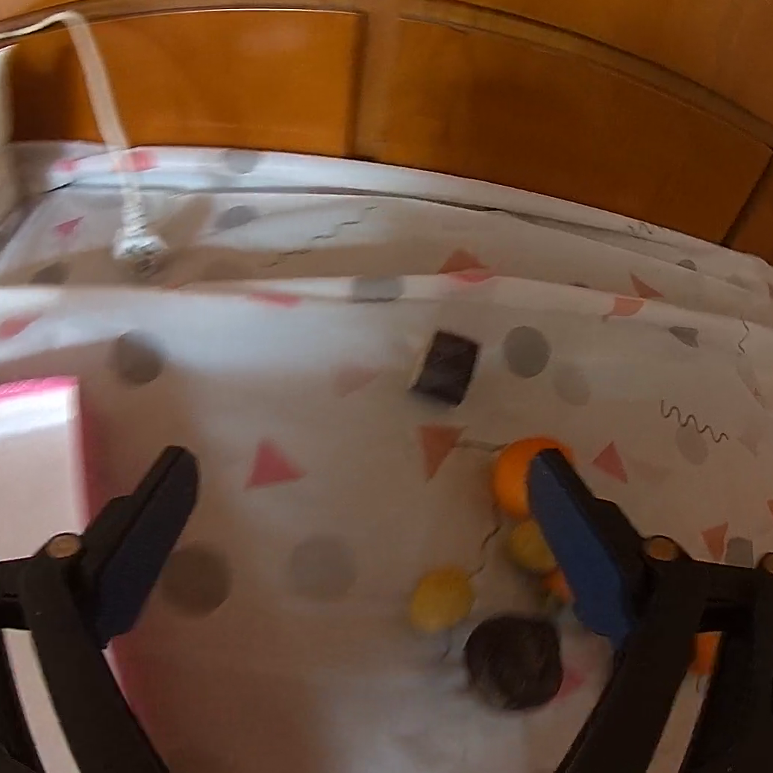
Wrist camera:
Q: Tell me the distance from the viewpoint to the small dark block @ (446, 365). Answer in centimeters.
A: 21.5 centimeters
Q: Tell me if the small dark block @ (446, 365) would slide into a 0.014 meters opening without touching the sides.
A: nope
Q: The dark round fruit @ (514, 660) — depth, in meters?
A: 0.130 meters
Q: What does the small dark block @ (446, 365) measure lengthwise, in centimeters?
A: 3.6 centimeters
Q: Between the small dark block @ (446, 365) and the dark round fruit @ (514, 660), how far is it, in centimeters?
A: 13.7 centimeters
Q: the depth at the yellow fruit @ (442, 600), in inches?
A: 6.0 inches
